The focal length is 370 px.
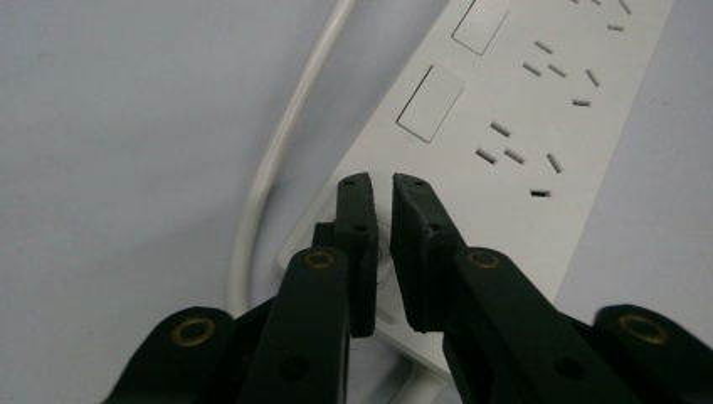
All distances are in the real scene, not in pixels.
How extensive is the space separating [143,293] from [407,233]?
9.5cm

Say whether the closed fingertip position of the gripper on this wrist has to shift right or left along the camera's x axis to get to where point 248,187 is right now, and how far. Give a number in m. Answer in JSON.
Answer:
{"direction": "left", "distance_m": 0.051}

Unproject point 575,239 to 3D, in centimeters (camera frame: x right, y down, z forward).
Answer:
(7.6, 1.3, 12.7)

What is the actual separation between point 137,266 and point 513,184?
134 mm

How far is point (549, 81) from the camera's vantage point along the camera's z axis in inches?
5.55

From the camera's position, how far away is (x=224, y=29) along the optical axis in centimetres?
15.2

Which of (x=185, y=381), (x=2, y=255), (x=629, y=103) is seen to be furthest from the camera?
(x=629, y=103)

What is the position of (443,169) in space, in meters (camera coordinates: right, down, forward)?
(0.029, -0.011, 0.125)

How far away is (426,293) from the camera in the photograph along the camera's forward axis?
0.251ft

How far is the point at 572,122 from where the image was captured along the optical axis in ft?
0.45

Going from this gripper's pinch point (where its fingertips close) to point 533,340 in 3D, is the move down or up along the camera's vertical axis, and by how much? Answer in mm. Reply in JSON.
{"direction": "down", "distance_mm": 19}

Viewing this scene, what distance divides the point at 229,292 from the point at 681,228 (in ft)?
0.64

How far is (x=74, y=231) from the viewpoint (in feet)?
0.41

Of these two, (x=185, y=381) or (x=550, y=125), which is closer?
(x=185, y=381)

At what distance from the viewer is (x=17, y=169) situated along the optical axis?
12.6 centimetres

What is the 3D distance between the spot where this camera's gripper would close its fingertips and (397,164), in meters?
0.02

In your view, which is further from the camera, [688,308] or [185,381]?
[688,308]

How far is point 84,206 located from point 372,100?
0.377 feet

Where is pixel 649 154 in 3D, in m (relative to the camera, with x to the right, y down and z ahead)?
(0.139, -0.023, 0.171)

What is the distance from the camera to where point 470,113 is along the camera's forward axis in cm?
13.2

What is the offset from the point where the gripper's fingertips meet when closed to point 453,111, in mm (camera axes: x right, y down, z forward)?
(25, -34, 19)

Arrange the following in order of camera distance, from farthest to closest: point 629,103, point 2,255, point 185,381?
point 629,103
point 2,255
point 185,381

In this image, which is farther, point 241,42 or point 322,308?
point 241,42

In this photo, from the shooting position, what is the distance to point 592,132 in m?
0.14

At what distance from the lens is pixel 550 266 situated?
12.3 centimetres

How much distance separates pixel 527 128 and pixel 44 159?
0.17m

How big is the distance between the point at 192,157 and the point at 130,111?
0.03 meters
